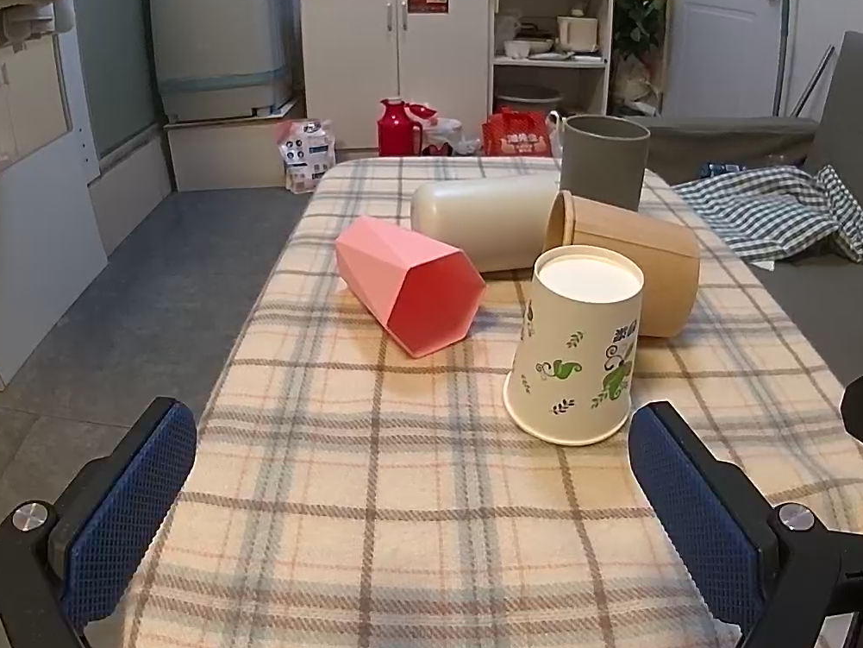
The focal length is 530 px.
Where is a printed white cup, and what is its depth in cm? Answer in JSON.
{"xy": [566, 393], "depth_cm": 24.0}
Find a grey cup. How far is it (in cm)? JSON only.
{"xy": [604, 151], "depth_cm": 38.1}
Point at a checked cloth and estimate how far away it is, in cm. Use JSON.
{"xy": [379, 580], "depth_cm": 18.7}
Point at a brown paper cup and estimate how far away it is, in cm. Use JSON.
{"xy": [662, 248], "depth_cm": 28.7}
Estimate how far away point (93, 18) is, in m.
1.38
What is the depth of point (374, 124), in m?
2.00
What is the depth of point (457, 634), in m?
0.16
